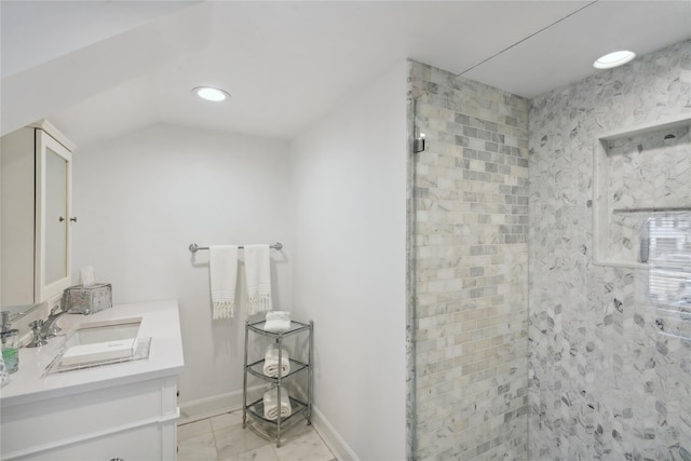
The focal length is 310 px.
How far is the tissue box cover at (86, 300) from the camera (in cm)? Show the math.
Edge pixels: (61, 301), (112, 297)
Actual size ≈ 30.1 cm
Apparent size = sqrt((112 - 61)^2 + (301 - 297)^2) = 51 px
Distance = focal length * actual size / apparent size = 310 * 30.1 / 51 = 183.0 cm
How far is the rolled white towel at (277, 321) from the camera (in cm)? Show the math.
Edge pixels: (264, 322), (290, 322)
Actual size ≈ 18.6 cm
Apparent size = 290 - 264 = 26 px
Distance = focal length * actual size / apparent size = 310 * 18.6 / 26 = 221.8 cm
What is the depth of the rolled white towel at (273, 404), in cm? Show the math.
Edge pixels: (276, 387), (275, 419)
Actual size ≈ 21.8 cm
Apparent size = sqrt((276 - 275)^2 + (419 - 387)^2) = 32 px
Distance = focal length * actual size / apparent size = 310 * 21.8 / 32 = 211.2 cm
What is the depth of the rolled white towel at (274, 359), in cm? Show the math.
Edge pixels: (276, 345), (276, 377)
Actual size ≈ 22.0 cm
Apparent size = 377 - 345 = 32 px
Distance = focal length * actual size / apparent size = 310 * 22.0 / 32 = 213.1 cm
